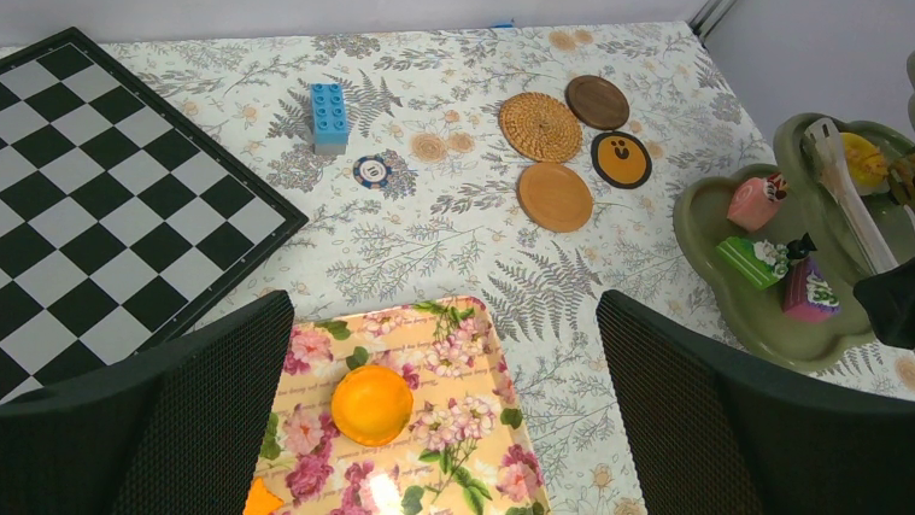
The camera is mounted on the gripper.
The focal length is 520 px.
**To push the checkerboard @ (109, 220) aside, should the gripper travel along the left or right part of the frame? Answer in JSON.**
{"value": "left"}

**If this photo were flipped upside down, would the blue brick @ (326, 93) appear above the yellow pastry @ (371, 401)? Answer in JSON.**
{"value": "no"}

